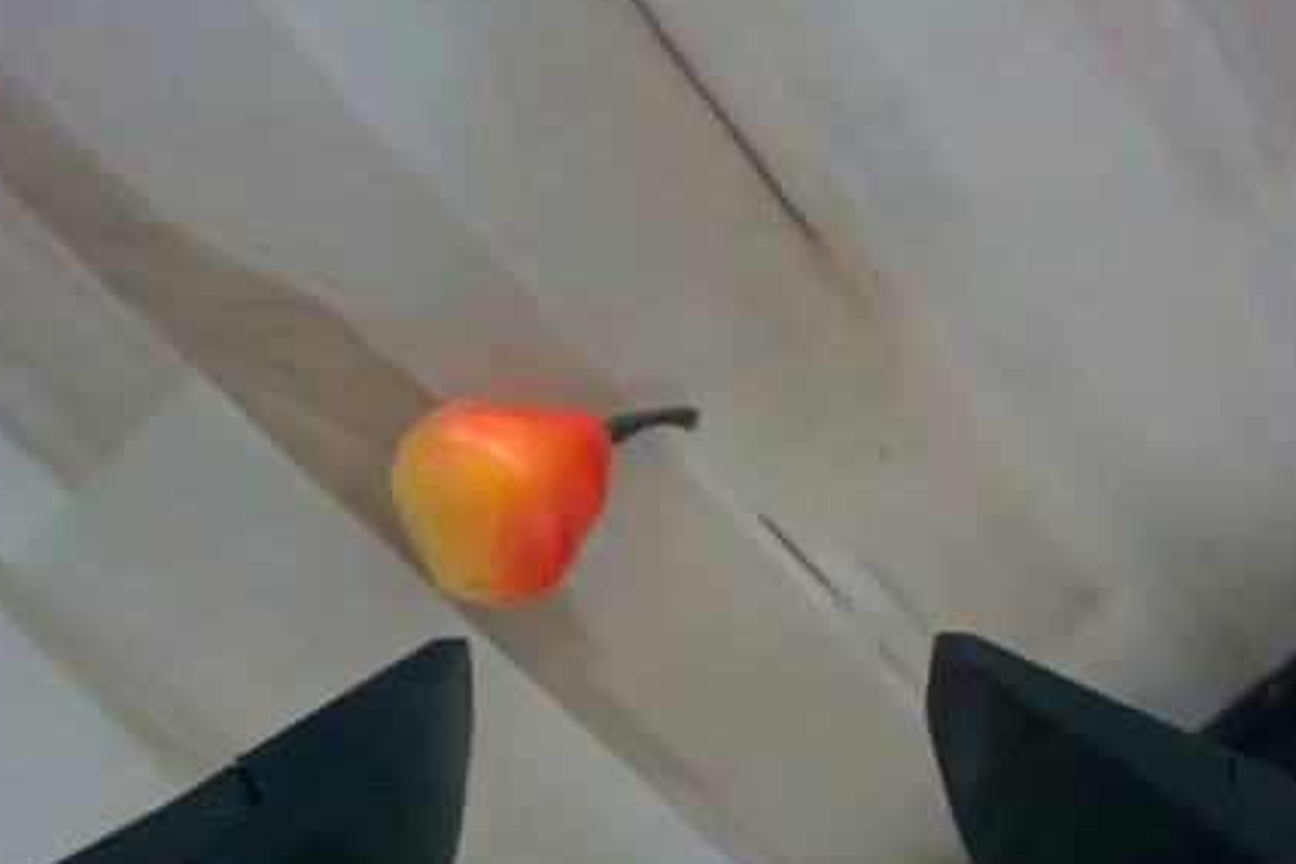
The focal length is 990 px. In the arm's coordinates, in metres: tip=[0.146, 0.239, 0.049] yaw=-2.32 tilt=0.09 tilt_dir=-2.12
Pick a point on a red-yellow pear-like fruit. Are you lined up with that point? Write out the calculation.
Red-yellow pear-like fruit: pixel (500, 497)
Where the gripper would land: (662, 516)
Gap right in the image ≈ -0.024 m
Gap up in the image ≈ 0.013 m
Image right, in the arm's axes = (cos(yaw), sin(yaw)) = (cos(-2.32), sin(-2.32)) = (-0.681, -0.732)
Image up, in the arm's axes = (-sin(yaw), cos(yaw)) = (0.732, -0.681)
Move = gap right × image right + gap up × image up = -0.024 × (-0.681, -0.732) + 0.013 × (0.732, -0.681) = (0.026, 0.009) m
Target = tip + move = (0.146, 0.239) + (0.026, 0.009) = (0.172, 0.248) m
Length of the move = √(0.026² + 0.009²) = 0.028 m
Lined up (within 0.02 m)? 0.028 ≥ 0.02, so no
